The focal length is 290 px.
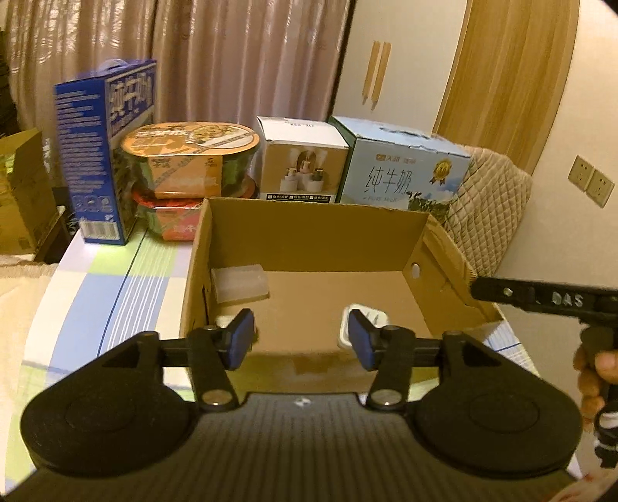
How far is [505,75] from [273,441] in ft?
2.767

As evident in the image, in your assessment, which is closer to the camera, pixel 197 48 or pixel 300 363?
pixel 300 363

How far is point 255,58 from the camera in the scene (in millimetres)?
1086

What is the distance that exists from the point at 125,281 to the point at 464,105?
78.8cm

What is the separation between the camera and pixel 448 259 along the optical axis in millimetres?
363

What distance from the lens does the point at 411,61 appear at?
0.649m

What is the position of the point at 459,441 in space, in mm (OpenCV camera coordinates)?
(31, 39, 41)

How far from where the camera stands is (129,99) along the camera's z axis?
344mm

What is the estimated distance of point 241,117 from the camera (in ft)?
4.096

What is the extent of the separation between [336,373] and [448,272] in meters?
0.225

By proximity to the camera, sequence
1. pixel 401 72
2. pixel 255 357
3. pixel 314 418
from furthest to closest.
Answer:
pixel 401 72 > pixel 255 357 > pixel 314 418

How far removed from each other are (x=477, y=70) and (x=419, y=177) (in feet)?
1.172

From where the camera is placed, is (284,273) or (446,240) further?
(284,273)

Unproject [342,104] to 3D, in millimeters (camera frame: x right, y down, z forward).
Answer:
(180, -614, 1156)

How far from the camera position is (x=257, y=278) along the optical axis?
1.292 ft

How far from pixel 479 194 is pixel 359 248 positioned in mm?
476

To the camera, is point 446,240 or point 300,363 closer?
point 300,363

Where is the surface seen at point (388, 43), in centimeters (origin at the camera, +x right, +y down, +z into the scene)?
(28.4, -66.0, 74.5)

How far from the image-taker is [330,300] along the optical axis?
0.416 m

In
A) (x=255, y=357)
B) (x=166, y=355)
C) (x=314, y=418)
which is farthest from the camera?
(x=255, y=357)

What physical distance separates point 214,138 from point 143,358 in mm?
366

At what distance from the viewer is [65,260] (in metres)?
0.361

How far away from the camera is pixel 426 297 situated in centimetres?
41.3
